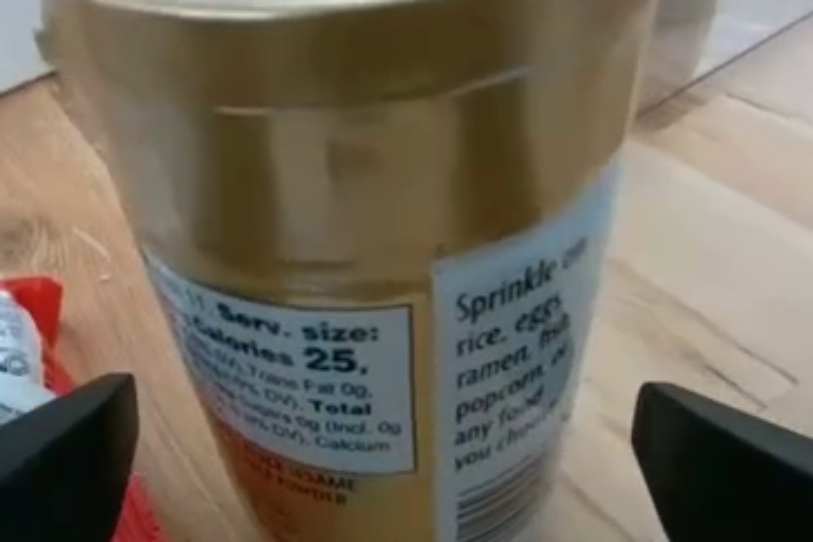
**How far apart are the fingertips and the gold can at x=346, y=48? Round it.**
7cm

